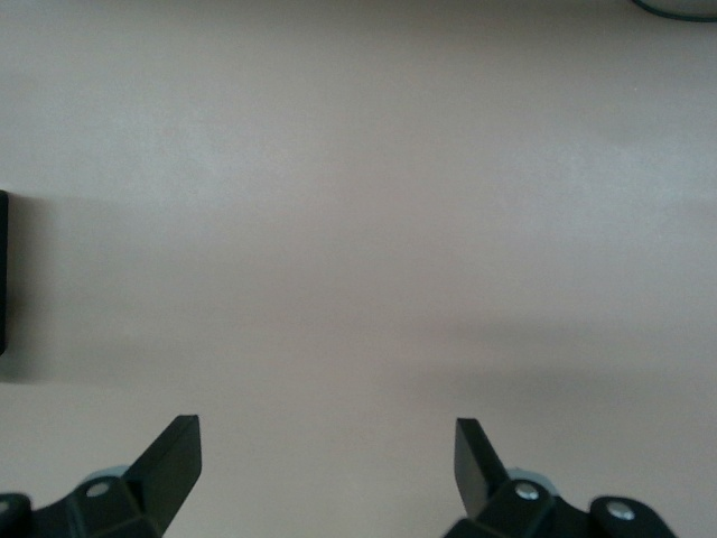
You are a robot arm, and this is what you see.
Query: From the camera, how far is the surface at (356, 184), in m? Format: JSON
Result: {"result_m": 0.562}
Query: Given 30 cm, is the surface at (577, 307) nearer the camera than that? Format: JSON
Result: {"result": false}
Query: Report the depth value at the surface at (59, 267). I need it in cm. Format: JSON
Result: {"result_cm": 57.2}
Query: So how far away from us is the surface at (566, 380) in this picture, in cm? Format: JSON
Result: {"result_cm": 59.1}
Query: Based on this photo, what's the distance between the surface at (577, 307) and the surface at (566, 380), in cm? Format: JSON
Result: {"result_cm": 10.2}
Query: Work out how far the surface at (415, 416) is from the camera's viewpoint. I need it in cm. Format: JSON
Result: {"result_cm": 59.6}
